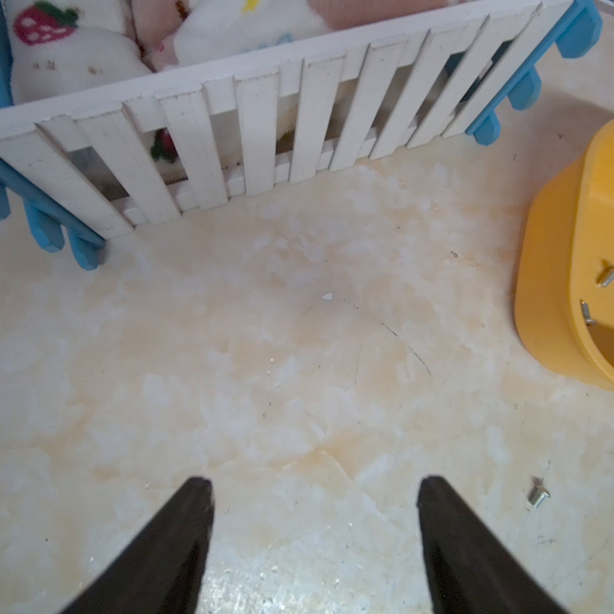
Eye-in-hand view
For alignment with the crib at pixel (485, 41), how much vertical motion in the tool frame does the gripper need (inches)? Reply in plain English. Estimate: 4.7 in up.
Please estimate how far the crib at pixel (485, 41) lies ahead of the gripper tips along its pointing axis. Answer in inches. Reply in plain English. The crib at pixel (485, 41): 5.9 in.
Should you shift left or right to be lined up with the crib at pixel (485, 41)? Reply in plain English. The answer is right.
